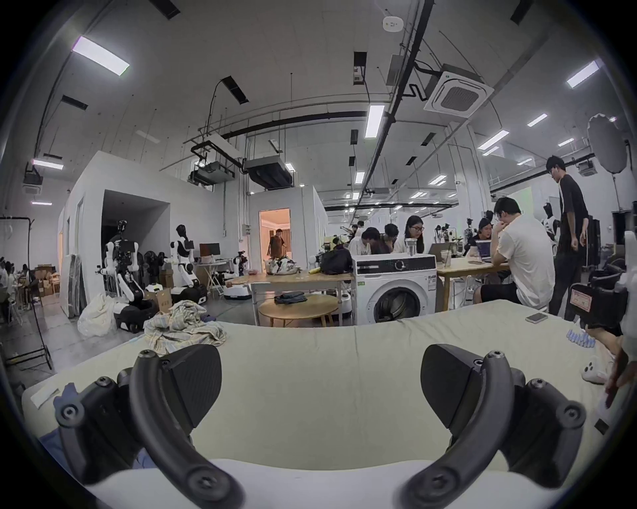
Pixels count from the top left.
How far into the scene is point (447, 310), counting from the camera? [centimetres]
116.9 centimetres
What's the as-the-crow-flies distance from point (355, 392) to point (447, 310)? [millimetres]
1170 millimetres
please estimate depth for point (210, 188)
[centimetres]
557.9 centimetres
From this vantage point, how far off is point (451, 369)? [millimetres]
67 millimetres
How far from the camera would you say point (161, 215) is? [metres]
3.724 metres
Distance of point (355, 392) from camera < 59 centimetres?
yes
